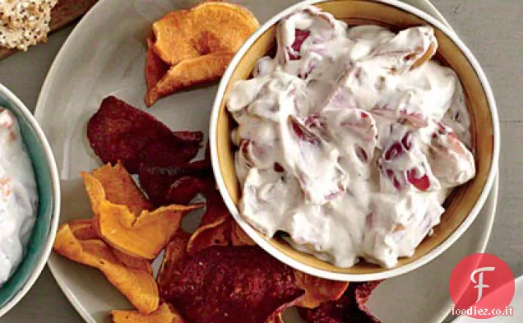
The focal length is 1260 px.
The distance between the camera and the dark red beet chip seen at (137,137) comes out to 622 millimeters.
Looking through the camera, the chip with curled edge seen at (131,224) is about 604 millimeters away.
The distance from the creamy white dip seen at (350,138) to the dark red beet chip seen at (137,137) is 116 millimeters.
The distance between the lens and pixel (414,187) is 563 millimeters.
